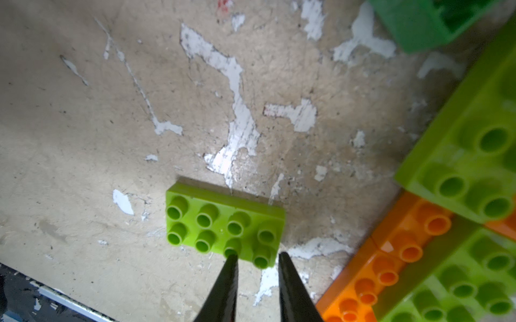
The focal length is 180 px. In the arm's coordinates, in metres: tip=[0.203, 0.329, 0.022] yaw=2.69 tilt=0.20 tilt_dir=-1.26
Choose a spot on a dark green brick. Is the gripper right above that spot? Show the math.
Dark green brick: at (419, 25)
Going straight down, the gripper lands at: (257, 263)
Gap right in the image ≈ 0.047 m
Gap up in the image ≈ 0.096 m
Image right, in the arm's axes = (cos(yaw), sin(yaw)) = (cos(2.69), sin(2.69)) = (-0.900, 0.436)
Image up, in the arm's axes = (-sin(yaw), cos(yaw)) = (-0.436, -0.900)
Move = gap right × image right + gap up × image up = 0.047 × (-0.900, 0.436) + 0.096 × (-0.436, -0.900) = (-0.084, -0.066) m
Goal = tip + move = (0.203, 0.329) + (-0.084, -0.066) = (0.119, 0.263) m
Length of the move = √((-0.084)² + (-0.066)²) = 0.107 m
Lined up (within 0.02 m)? 0.107 ≥ 0.02, so no
